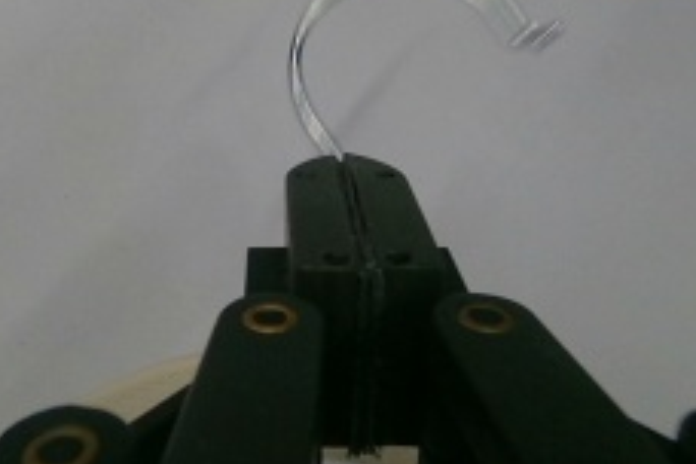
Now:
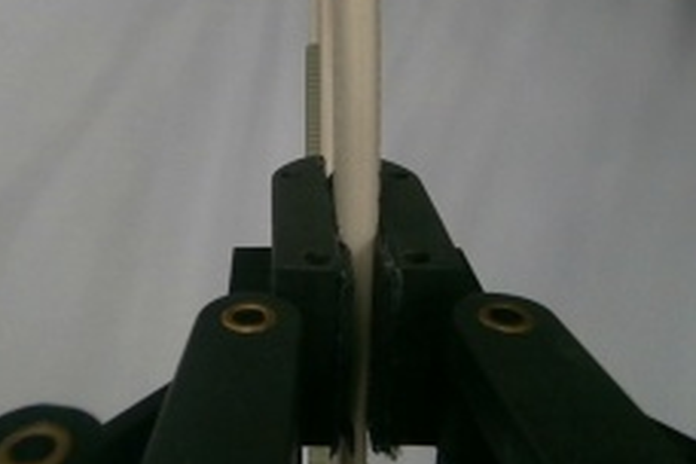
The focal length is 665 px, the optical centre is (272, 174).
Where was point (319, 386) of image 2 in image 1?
on the gripper
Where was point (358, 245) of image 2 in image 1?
moved
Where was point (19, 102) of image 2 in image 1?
[234, 139]
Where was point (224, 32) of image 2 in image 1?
[546, 72]
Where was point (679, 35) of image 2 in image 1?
out of view
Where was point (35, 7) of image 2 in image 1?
out of view
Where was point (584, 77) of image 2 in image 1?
out of view
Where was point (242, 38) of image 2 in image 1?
[576, 87]
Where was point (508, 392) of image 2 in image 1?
on the gripper
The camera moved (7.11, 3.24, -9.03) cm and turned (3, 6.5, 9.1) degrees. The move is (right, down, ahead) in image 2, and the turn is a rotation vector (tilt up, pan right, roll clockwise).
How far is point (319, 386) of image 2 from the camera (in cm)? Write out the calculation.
Match in image 1: it moves with the camera, so can't triangulate
Depth by eye ≈ 7.7 cm
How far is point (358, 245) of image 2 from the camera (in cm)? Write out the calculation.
Match in image 1: it moved, so can't triangulate
Depth by eye ≈ 8.5 cm
